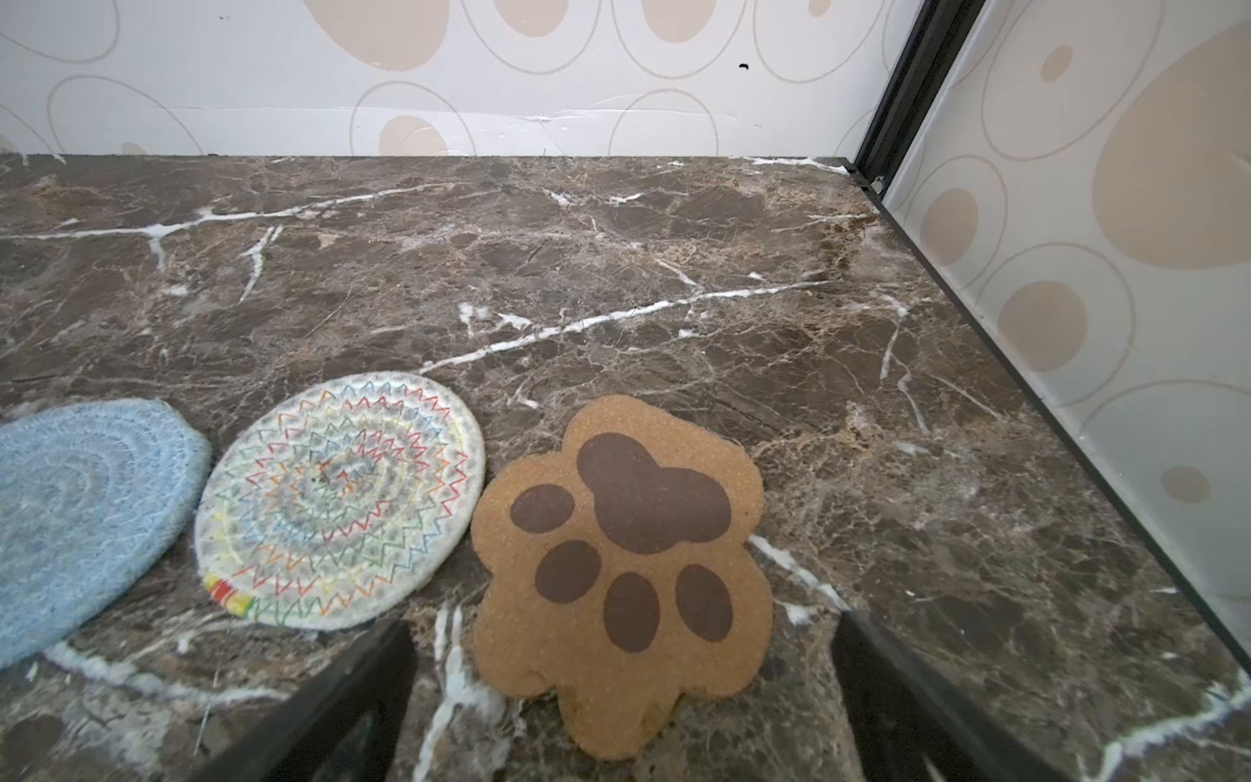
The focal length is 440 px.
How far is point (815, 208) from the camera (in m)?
0.34
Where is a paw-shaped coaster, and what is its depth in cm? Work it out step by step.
Location: (627, 607)
Edge pixels: (493, 579), (763, 576)
Apparent size = √((763 - 493)² + (579 - 576)²) = 270 px
Actual size ≈ 10.1 cm
Depth = focal length × actual size / apparent size = 440 × 10.1 / 270 = 16.5 cm
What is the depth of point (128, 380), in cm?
20.7
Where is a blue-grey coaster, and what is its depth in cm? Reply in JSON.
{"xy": [111, 514], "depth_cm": 16.6}
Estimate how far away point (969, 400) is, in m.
0.23
